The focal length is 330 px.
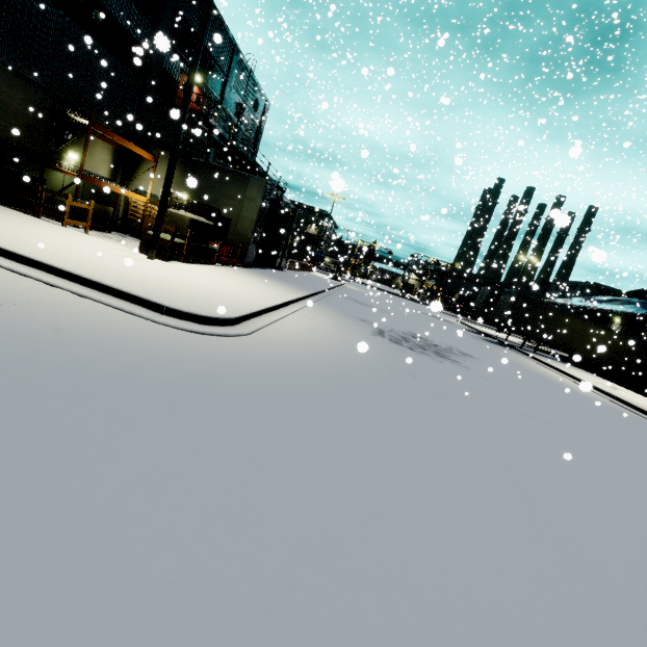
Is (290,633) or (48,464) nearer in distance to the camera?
(290,633)

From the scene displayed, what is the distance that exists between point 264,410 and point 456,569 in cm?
247

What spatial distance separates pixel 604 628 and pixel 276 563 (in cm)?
259

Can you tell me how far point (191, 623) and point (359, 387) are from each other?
4624 mm

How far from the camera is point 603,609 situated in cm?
275

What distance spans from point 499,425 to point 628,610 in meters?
3.92

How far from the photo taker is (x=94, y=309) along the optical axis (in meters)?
5.64

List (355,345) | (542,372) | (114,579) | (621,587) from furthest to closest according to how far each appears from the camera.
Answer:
(542,372), (355,345), (621,587), (114,579)

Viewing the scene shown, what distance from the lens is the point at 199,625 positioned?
1.72 meters

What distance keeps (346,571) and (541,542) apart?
7.57 feet

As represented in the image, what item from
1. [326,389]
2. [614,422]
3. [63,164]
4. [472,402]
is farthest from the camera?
[63,164]

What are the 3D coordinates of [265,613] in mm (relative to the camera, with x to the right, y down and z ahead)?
(-326, 1641, 1881)

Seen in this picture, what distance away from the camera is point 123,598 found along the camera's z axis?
1726mm

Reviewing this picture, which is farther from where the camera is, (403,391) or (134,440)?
(403,391)

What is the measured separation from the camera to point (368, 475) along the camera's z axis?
137 inches

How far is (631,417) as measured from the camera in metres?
12.9

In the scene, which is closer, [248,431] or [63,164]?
[248,431]

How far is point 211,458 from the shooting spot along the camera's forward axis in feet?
9.77

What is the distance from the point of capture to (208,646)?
5.41 feet

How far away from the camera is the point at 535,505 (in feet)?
13.2

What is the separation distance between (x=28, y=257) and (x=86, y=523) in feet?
22.2

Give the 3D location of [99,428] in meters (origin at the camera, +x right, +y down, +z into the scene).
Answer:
(-1.96, 0.92, 2.89)

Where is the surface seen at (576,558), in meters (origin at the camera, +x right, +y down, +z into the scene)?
(2.48, 2.30, 3.28)
